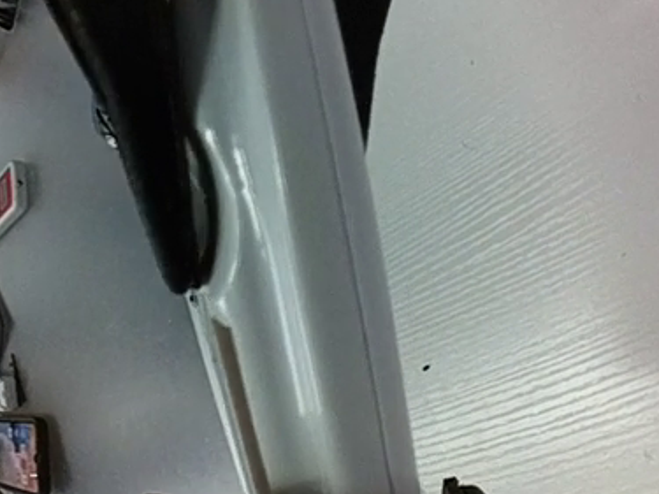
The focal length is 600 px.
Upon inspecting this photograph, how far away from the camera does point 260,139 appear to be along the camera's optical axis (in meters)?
0.072

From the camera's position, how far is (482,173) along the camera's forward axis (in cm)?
26.4

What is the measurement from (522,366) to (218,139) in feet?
0.686

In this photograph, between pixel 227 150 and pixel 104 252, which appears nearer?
pixel 227 150

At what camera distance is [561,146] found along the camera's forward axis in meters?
0.240

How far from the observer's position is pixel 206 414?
0.369 m

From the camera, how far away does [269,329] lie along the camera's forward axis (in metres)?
0.078

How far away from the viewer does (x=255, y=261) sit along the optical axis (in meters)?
0.077

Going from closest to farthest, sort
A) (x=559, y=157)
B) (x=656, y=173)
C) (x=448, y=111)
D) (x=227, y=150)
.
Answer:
(x=227, y=150) < (x=656, y=173) < (x=559, y=157) < (x=448, y=111)

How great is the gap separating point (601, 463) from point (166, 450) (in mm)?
290

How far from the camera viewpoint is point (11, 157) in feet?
1.947

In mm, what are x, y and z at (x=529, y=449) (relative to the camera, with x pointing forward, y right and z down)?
(245, 87, 89)

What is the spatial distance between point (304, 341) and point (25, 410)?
592mm

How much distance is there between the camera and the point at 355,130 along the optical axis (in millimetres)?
76

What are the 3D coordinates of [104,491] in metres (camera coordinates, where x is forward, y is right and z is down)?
(0.455, -0.186, 0.206)

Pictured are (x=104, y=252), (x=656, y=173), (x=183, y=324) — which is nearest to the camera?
(x=656, y=173)

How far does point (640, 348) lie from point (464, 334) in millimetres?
80

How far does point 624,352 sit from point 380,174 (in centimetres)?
14.5

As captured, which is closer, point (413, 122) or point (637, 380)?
point (637, 380)

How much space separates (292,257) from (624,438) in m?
0.207

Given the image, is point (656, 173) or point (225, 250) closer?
point (225, 250)

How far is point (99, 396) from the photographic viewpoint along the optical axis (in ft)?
1.495

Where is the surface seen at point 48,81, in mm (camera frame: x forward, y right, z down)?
(536, -277, -161)
